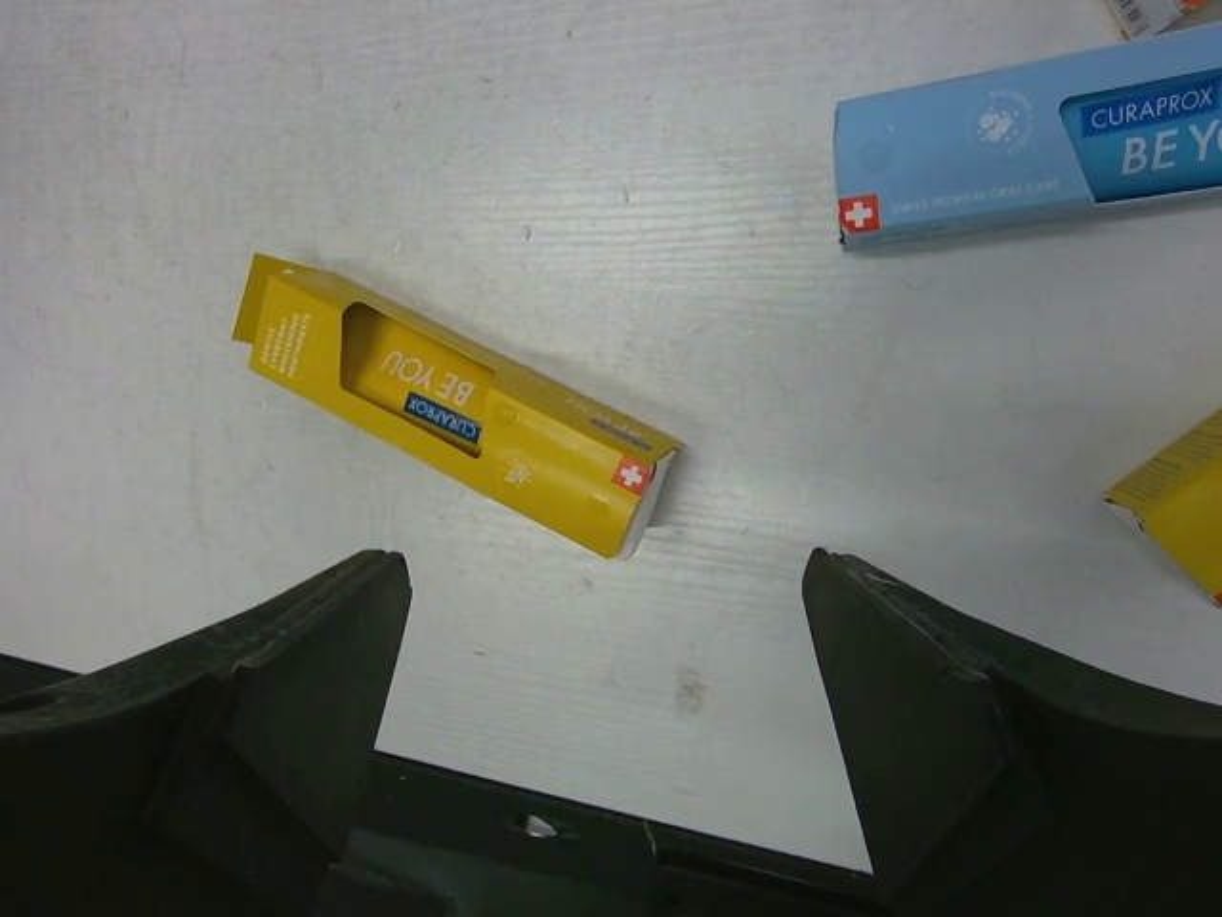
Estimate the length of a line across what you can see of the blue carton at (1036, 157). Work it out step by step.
Physical size: about 3.8 cm
Edges: (1020, 65), (1047, 216)
Size in the image = sqrt((1047 - 1020)^2 + (216 - 65)^2) = 153 px
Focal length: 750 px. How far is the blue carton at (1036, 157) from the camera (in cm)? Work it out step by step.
Distance = focal length * physical size / size in the image = 750 * 3.8 / 153 = 18.6 cm
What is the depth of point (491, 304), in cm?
28.1
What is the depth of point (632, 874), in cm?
30.0
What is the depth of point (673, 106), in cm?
25.0
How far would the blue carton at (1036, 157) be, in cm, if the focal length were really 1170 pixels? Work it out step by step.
Distance = focal length * physical size / size in the image = 1170 * 3.8 / 153 = 29.1 cm
